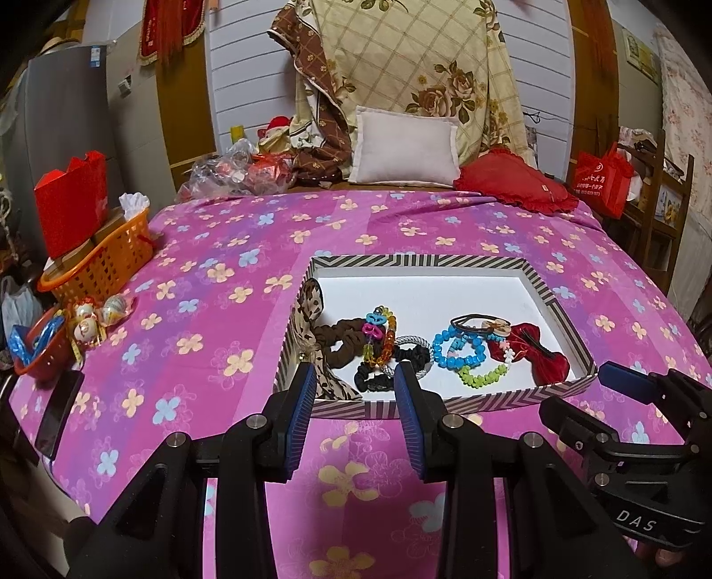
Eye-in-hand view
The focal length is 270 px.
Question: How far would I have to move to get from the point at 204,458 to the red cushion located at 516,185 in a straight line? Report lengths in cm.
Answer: 89.2 cm

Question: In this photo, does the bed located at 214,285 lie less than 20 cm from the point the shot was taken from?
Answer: No

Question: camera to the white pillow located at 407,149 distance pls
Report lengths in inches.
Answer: 34.4 in

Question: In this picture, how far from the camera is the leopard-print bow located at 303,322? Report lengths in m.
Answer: 0.274 m

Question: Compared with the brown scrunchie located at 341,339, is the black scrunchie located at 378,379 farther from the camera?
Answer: No

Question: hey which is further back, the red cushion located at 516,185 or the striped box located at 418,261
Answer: The red cushion

